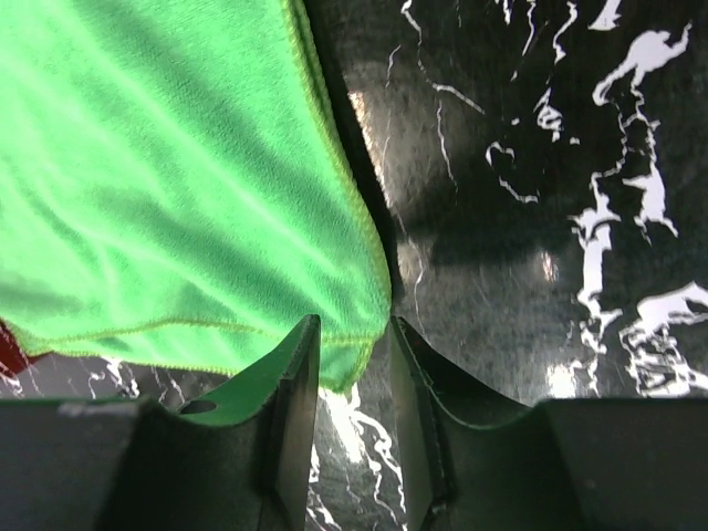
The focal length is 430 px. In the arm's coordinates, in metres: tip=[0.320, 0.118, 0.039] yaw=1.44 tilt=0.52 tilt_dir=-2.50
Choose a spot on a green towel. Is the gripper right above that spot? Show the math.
Green towel: pixel (185, 215)
Spot straight below the gripper: (375, 294)
Error right in the picture ≈ -0.086 m
Error up in the picture ≈ 0.021 m
Picture right, in the arm's axes = (cos(yaw), sin(yaw)) = (cos(1.44), sin(1.44)) = (0.130, 0.991)
Picture up, in the arm's axes = (-sin(yaw), cos(yaw)) = (-0.991, 0.130)
Move = error right × picture right + error up × picture up = -0.086 × (0.130, 0.991) + 0.021 × (-0.991, 0.130) = (-0.032, -0.082) m
Goal = tip + move = (0.320, 0.118) + (-0.032, -0.082) = (0.288, 0.036) m
Length of the move = √((-0.032)² + (-0.082)²) = 0.088 m
Lined up (within 0.02 m)? 0.088 ≥ 0.02, so no
